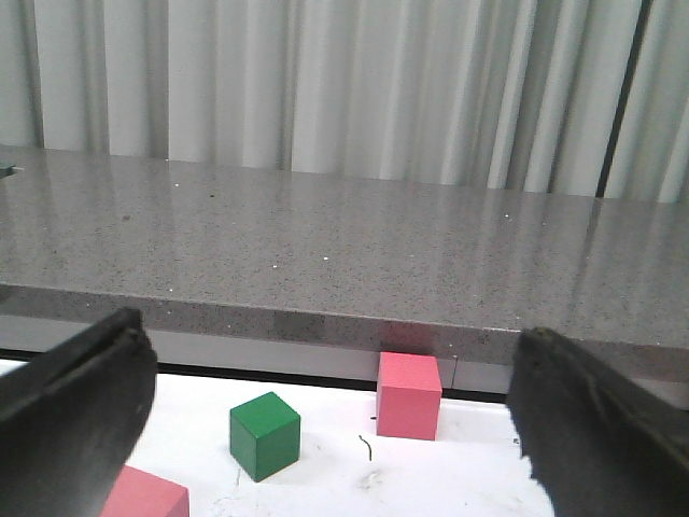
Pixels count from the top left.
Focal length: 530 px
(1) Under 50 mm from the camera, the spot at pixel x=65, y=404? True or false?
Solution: False.
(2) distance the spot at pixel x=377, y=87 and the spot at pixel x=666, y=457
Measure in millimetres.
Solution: 1104 mm.
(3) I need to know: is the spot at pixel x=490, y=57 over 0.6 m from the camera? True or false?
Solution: True.
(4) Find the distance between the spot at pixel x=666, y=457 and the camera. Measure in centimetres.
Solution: 6.6 cm.
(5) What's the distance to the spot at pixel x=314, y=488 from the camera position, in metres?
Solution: 0.470 m.
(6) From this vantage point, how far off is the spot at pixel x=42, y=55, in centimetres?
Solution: 111.8 cm.
